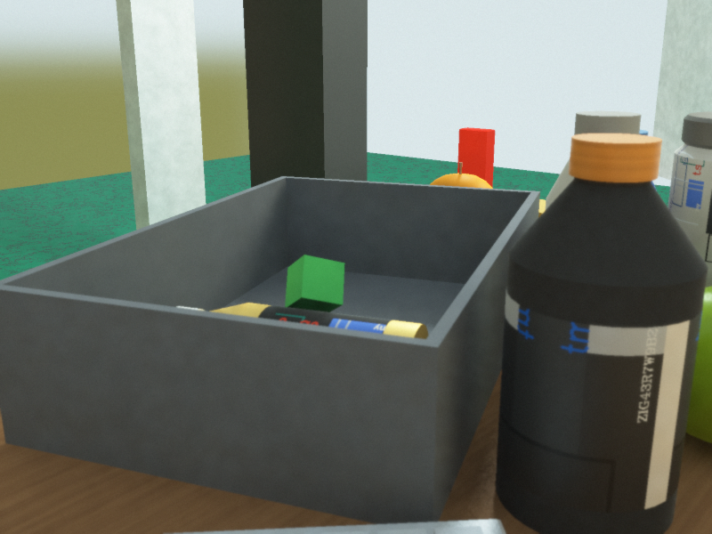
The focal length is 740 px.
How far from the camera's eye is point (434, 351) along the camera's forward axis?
0.253 metres

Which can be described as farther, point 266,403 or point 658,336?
point 266,403

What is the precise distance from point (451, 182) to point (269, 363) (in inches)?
15.56

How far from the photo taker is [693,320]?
0.826ft

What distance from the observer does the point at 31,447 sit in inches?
13.15

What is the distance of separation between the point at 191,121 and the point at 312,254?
234.8 cm

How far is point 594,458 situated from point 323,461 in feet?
0.323

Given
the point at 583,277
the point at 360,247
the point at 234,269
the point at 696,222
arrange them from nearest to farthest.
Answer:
the point at 583,277
the point at 696,222
the point at 234,269
the point at 360,247

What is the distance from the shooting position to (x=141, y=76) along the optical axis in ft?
8.543

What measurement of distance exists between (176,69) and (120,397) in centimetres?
258.3

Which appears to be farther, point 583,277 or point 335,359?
point 335,359

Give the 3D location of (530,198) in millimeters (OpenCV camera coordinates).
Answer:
(117, -46, 497)

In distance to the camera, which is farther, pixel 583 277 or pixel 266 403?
pixel 266 403

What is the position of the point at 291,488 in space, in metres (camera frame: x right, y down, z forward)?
(-0.025, 0.086, 0.290)

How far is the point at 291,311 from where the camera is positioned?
371 mm

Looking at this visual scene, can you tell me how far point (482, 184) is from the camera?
0.643 meters

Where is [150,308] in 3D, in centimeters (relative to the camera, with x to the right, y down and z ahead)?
(-8.0, 1.6, 29.1)

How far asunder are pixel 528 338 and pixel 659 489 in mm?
72

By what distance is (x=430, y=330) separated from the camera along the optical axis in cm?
46.4

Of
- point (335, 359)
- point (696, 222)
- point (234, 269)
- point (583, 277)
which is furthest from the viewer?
point (234, 269)

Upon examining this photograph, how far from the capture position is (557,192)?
0.363m

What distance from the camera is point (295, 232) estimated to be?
592 millimetres

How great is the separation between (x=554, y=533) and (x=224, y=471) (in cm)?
12.9
